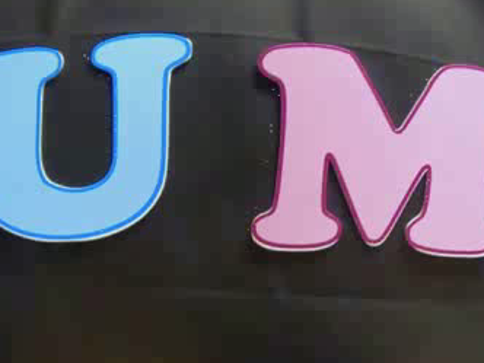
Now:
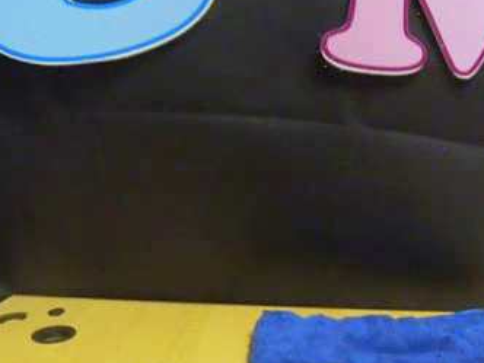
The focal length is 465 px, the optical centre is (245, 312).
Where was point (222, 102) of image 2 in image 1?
[175, 272]
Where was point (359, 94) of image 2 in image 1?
[285, 265]
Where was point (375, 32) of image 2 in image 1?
[297, 212]
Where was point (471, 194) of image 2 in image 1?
[385, 335]
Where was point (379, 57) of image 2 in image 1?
[300, 236]
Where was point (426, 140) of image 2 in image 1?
[343, 296]
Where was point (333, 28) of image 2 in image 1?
[261, 212]
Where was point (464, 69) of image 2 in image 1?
[375, 237]
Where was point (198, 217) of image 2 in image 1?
[161, 359]
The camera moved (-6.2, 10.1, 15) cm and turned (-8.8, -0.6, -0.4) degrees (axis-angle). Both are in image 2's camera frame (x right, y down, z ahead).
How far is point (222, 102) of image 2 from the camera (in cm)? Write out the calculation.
In image 1: (175, 272)
Lens distortion: too large to triangulate
Estimated depth ≈ 45.7 cm
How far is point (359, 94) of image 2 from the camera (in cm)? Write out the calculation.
In image 1: (285, 265)
Lens distortion: too large to triangulate
Estimated depth ≈ 44.1 cm
